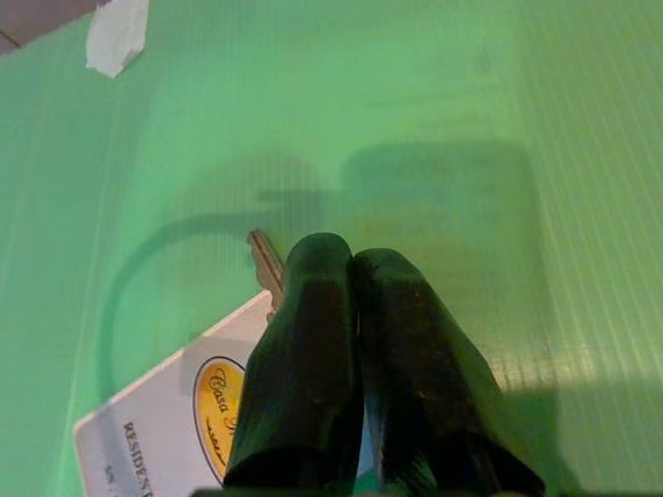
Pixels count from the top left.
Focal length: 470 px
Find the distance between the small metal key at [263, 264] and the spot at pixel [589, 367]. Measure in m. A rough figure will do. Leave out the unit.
0.08
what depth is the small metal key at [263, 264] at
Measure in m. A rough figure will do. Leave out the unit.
0.13
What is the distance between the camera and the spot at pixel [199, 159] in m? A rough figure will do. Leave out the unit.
0.16
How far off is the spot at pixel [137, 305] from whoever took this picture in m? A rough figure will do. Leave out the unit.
0.15
